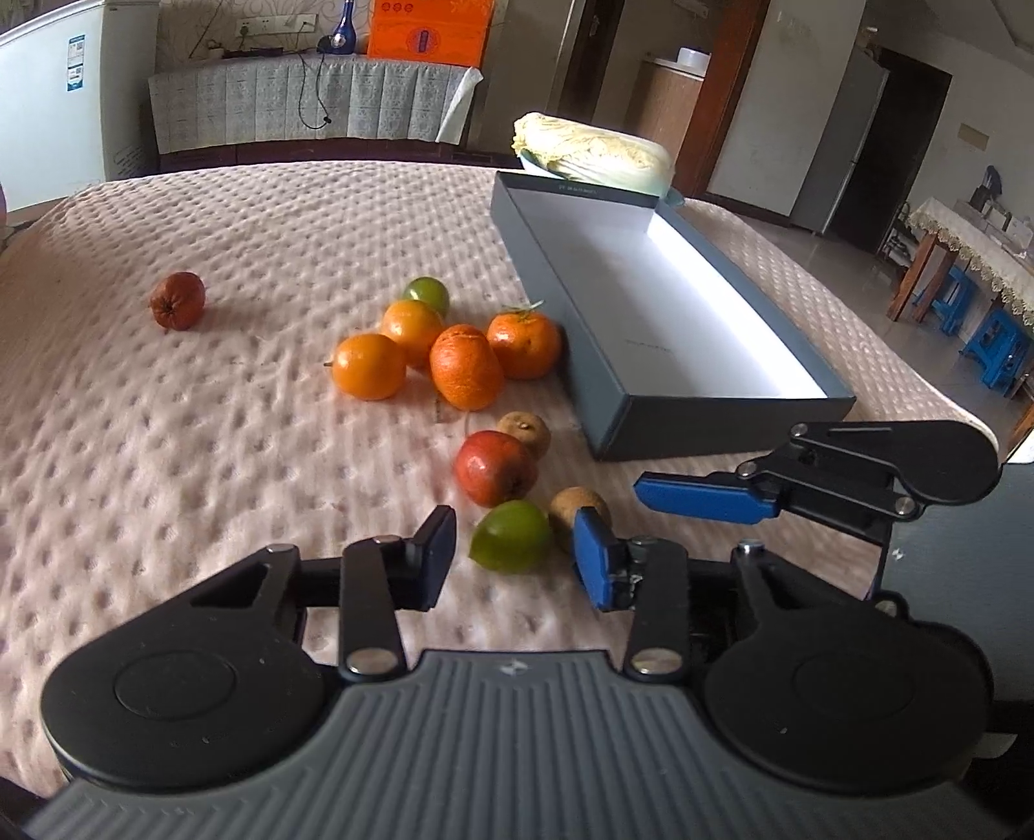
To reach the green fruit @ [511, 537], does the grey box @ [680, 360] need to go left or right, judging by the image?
left
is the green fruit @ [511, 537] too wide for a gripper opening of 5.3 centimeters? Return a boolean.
false
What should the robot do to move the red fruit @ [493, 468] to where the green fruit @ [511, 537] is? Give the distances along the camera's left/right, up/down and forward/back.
right 0.7 centimeters / down 2.2 centimeters / back 1.4 centimeters
